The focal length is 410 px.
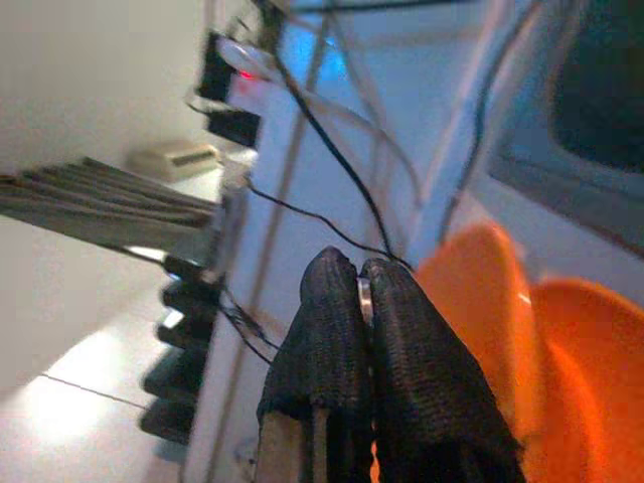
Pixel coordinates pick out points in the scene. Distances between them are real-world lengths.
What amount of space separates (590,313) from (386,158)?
12.94 inches

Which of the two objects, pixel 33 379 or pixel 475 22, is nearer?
pixel 475 22

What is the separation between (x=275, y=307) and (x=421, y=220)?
22.5cm

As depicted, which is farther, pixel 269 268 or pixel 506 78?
pixel 269 268

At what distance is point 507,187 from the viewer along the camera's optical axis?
0.346 meters

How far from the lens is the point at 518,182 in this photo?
330 mm

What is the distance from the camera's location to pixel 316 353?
6.5 cm

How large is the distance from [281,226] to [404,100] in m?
0.209

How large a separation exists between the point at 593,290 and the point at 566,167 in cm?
12.5

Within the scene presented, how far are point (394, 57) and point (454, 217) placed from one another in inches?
7.37

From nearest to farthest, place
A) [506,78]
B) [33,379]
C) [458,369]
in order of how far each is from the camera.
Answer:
1. [458,369]
2. [506,78]
3. [33,379]

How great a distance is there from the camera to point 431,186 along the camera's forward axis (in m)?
0.478

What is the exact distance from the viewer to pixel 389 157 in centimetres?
47.6

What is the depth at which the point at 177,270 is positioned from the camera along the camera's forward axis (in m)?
0.587

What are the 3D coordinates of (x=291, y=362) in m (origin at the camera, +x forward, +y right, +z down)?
(0.067, -0.006, 0.020)

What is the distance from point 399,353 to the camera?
2.52 inches

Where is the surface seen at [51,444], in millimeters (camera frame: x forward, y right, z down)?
(734, -498, 367)

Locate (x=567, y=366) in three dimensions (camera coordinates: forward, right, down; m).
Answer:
(0.187, 0.112, 0.058)

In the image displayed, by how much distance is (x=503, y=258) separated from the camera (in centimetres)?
15.8

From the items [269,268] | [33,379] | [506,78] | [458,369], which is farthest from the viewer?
[33,379]

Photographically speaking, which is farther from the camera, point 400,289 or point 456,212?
point 456,212

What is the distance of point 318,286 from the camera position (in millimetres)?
78

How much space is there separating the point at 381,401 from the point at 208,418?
2.080ft
